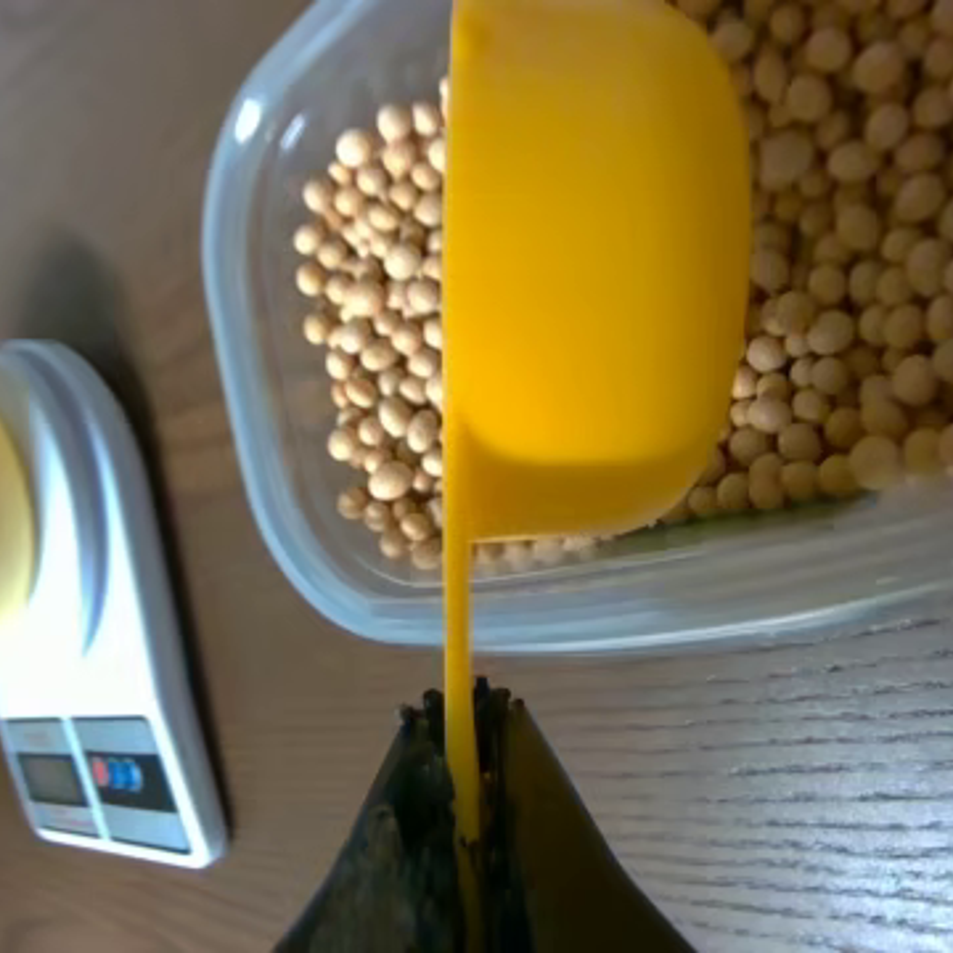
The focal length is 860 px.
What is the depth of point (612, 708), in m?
0.214
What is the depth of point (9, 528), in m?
0.313
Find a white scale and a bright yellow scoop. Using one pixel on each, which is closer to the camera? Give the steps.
White scale: pixel (96, 716), depth ≈ 34.5 cm
Bright yellow scoop: pixel (596, 131), depth ≈ 8.9 cm
Compare the depths: 8.9 < 34.5
Answer: bright yellow scoop
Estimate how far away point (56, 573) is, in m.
0.322
